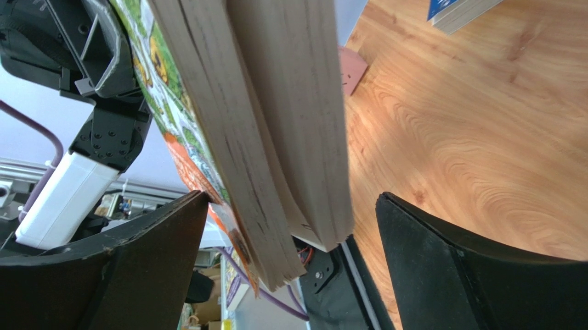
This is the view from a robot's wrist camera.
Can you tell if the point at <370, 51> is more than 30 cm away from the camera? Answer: yes
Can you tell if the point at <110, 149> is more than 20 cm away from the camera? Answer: yes
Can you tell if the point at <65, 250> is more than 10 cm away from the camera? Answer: no
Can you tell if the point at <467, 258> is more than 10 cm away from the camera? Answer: no
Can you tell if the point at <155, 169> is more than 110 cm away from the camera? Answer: no
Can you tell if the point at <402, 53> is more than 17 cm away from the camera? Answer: yes
